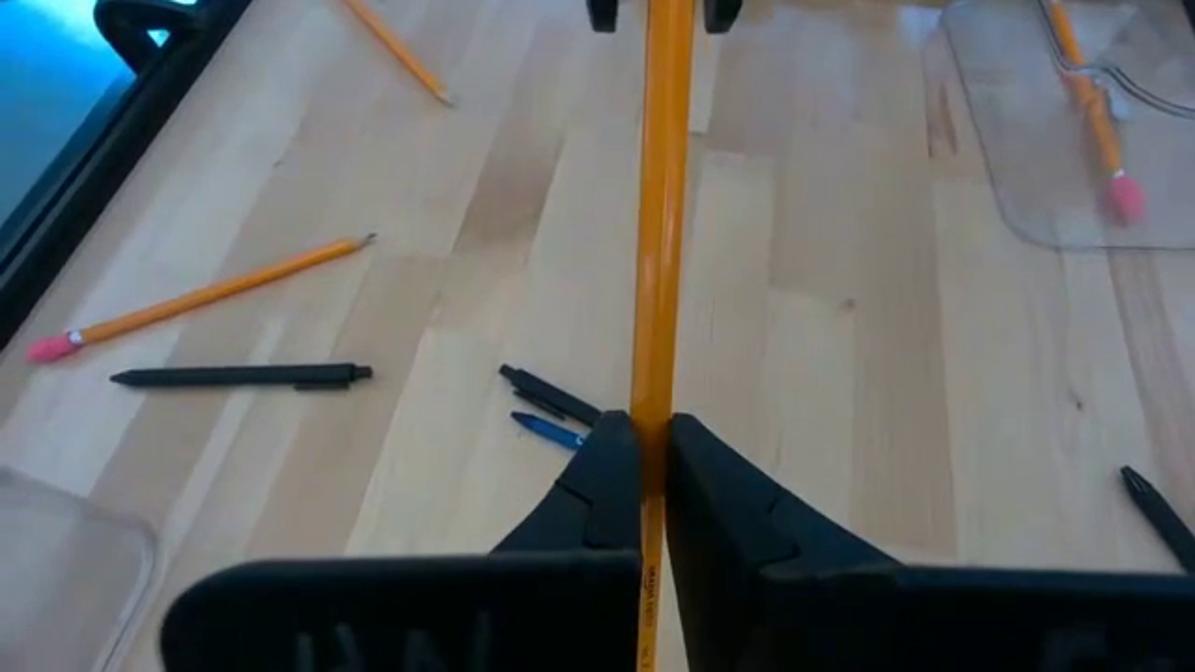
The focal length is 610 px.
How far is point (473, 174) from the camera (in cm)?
39.3
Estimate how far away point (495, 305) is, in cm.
34.6
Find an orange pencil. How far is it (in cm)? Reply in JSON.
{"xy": [51, 348], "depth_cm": 34.1}
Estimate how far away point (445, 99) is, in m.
0.42
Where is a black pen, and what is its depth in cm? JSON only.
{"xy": [312, 376], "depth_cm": 32.4}
